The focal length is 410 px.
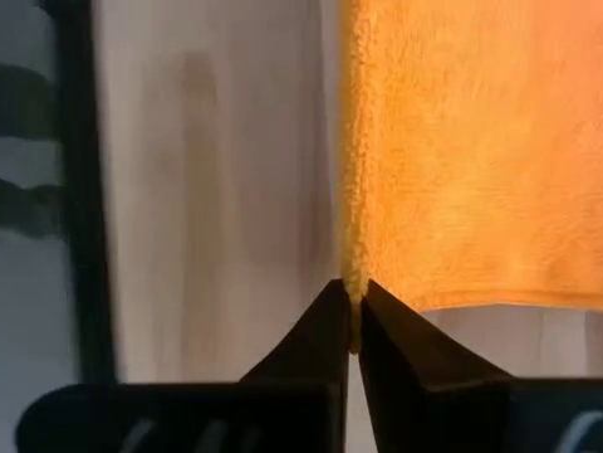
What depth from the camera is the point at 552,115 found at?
135mm

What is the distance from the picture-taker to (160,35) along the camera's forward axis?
0.163 meters

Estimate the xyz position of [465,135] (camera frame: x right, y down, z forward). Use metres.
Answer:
(0.057, -0.031, 0.138)

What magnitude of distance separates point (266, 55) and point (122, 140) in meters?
0.069

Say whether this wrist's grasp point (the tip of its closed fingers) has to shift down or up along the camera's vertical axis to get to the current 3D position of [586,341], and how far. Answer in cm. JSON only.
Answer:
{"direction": "down", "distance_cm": 2.1}

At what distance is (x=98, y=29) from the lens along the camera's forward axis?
16.9 centimetres

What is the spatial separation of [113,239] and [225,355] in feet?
0.221

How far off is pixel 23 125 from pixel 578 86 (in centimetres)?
21.9

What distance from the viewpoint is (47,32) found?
0.561ft

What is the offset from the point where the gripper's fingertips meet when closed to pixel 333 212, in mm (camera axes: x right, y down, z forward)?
(-2, -24, 44)

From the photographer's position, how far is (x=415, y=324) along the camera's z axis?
0.076m

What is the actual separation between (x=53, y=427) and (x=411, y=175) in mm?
123

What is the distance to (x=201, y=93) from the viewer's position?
16.1cm

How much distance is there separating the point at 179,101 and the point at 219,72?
0.020m

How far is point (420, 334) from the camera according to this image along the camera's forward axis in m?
0.071

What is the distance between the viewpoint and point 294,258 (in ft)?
0.514

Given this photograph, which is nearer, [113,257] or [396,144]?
[396,144]

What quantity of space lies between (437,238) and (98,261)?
0.454 feet

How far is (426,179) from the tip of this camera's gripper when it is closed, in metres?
0.054

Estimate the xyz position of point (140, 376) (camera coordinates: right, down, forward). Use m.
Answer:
(-0.068, 0.064, 0.174)

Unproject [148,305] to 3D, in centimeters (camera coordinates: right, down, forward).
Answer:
(-6.3, 3.3, 17.1)

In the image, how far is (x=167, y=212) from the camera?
16.7 centimetres

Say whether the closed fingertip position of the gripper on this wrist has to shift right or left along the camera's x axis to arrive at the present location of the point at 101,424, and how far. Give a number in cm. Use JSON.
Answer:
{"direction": "left", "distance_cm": 3.2}

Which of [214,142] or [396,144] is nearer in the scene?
[396,144]
